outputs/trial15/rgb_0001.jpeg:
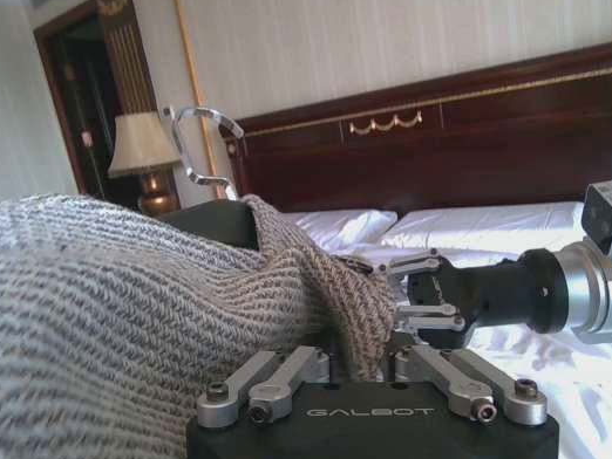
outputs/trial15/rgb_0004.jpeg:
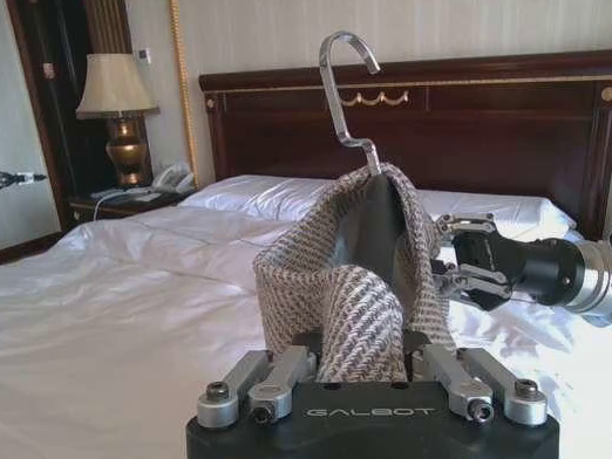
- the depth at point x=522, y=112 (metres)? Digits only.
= 1.7
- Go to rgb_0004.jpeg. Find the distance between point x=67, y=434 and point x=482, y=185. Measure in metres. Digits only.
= 1.7
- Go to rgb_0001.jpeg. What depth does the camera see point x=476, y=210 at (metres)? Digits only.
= 1.7
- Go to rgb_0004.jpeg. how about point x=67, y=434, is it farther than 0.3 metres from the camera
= yes
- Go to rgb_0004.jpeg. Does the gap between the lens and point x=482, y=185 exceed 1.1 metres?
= yes
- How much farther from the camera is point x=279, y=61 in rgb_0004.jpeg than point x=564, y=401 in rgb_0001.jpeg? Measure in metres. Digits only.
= 1.6
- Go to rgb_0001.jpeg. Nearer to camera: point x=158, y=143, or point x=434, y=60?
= point x=434, y=60
